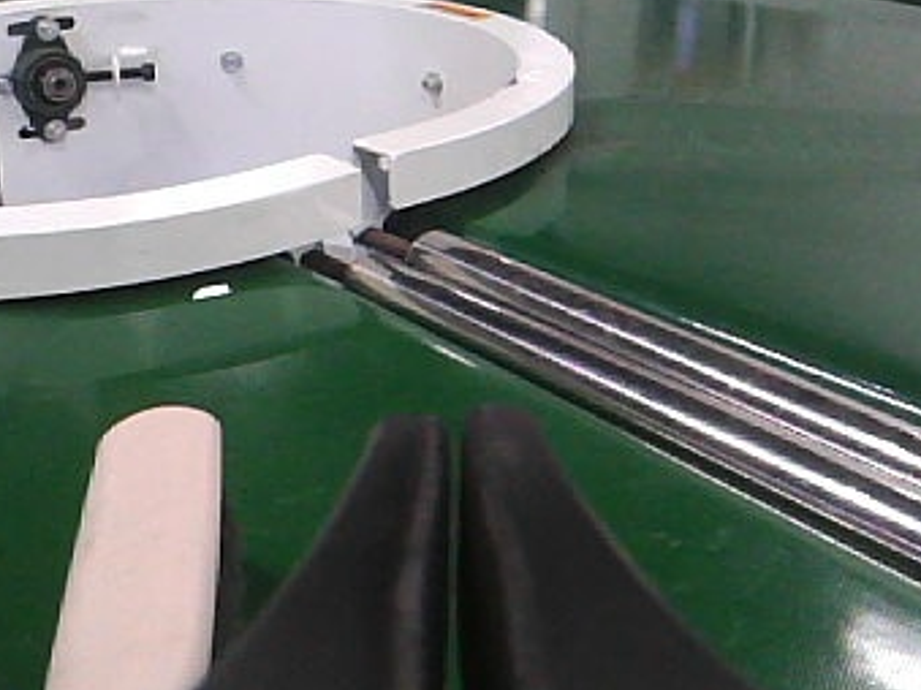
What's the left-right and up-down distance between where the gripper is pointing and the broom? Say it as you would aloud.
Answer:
left: seven centimetres, then down: fourteen centimetres
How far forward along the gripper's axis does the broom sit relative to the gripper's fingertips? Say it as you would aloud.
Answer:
sixteen centimetres
